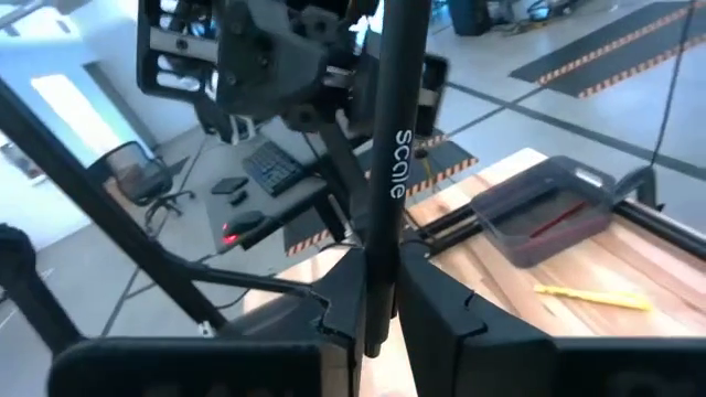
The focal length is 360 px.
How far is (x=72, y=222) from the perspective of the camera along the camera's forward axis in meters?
4.783

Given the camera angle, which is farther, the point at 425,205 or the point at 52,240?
the point at 52,240

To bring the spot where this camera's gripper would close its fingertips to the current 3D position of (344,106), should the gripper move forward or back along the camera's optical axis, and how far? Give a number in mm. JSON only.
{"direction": "forward", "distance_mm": 125}

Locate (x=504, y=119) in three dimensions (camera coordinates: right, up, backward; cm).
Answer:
(120.7, 63.8, -278.4)

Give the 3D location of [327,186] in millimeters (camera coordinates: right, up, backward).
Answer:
(-66, 41, -1024)

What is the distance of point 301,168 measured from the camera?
1.076m

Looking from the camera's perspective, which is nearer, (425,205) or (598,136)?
(425,205)

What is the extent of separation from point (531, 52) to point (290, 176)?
358.9 cm

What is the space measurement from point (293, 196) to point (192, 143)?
15.081 feet

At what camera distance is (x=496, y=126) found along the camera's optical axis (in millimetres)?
2753

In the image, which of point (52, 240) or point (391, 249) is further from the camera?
point (52, 240)

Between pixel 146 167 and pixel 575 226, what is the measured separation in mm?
4500

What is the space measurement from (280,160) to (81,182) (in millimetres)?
741

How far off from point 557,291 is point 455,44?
5225mm

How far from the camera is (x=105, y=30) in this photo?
451.5 cm

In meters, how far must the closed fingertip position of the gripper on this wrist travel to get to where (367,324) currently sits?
0.020

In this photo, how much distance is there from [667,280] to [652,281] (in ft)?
0.055

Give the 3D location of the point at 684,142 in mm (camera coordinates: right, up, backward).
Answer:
(1727, 303, -1833)

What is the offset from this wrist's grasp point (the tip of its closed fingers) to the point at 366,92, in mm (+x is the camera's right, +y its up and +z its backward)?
(-1, 78, -85)

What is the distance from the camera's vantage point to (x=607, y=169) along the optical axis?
1.904 m

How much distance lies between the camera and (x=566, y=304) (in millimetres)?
513

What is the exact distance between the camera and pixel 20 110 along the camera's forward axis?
439 mm

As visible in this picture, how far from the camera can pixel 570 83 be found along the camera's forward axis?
2.813 metres

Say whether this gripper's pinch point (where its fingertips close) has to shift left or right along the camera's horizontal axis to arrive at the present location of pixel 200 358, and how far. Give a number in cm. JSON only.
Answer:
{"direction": "left", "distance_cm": 2.5}

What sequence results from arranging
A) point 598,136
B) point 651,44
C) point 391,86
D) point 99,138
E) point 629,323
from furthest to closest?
point 99,138 → point 651,44 → point 598,136 → point 629,323 → point 391,86

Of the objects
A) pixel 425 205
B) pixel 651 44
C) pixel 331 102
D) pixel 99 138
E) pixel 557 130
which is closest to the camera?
pixel 331 102

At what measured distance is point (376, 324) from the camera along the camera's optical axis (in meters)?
0.109
